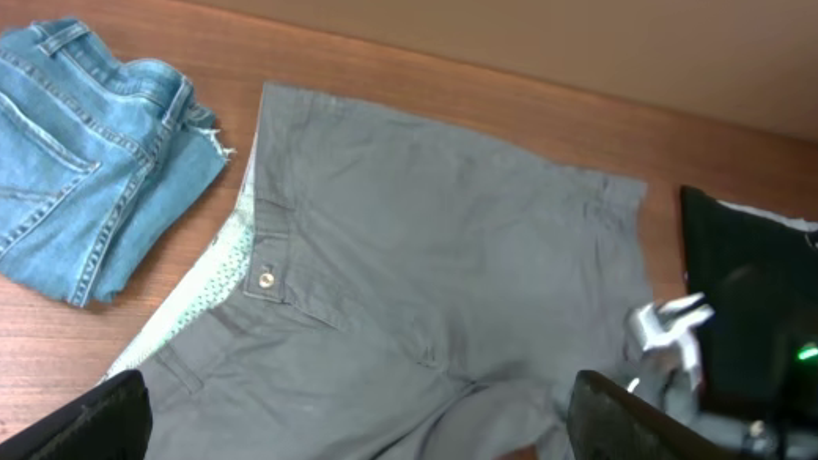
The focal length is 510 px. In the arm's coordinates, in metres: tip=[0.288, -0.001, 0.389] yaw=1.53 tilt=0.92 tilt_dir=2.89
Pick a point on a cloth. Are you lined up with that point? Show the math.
Cloth: at (51, 161)
Spot straight below the gripper: (239, 437)
Gap right in the image ≈ -0.187 m
Gap up in the image ≈ 0.214 m
Image right, in the arm's axes = (cos(yaw), sin(yaw)) = (cos(1.53), sin(1.53)) = (0.041, 0.999)
Image up, in the arm's axes = (-sin(yaw), cos(yaw)) = (-0.999, 0.041)
Move = gap right × image right + gap up × image up = -0.187 × (0.041, 0.999) + 0.214 × (-0.999, 0.041) = (-0.221, -0.178) m
Goal = tip + move = (0.288, -0.001) + (-0.221, -0.178) = (0.067, -0.179) m
Distance to move = √((-0.221)² + (-0.178)²) = 0.284 m
Lined up (within 0.02 m)? 0.284 ≥ 0.02, so no
